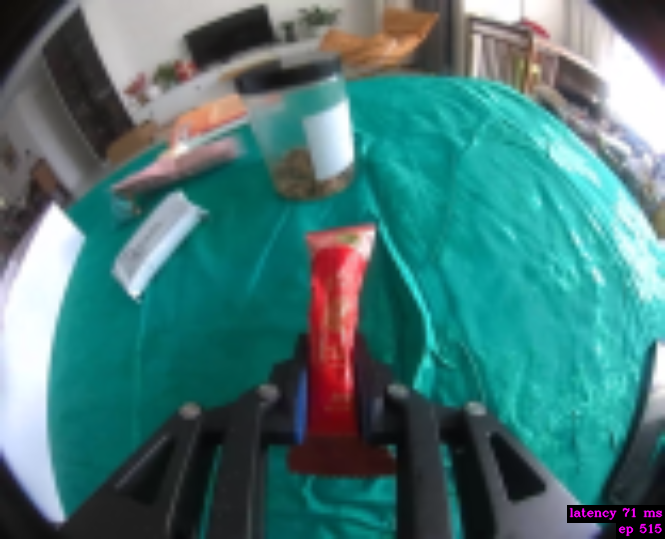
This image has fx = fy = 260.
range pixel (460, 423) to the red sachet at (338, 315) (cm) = 5.9
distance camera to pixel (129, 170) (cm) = 37.9
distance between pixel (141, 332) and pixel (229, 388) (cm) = 10.9
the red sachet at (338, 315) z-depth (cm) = 9.6
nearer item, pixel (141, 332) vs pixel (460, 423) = pixel (460, 423)
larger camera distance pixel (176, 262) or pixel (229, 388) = pixel (176, 262)
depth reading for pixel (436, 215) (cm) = 18.5
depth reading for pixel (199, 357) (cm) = 15.6
